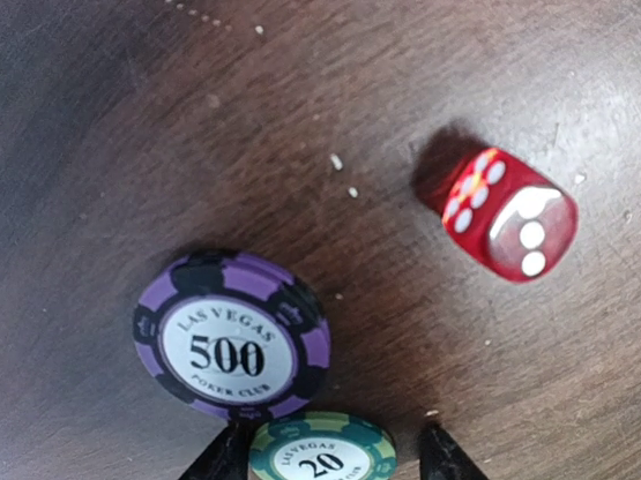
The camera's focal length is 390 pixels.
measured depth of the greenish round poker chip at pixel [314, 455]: 88 millimeters
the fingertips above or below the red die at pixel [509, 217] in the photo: Below
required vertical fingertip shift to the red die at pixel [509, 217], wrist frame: 70 millimeters up
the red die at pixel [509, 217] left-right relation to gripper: Right
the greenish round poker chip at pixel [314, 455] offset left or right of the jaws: 5 millimeters left
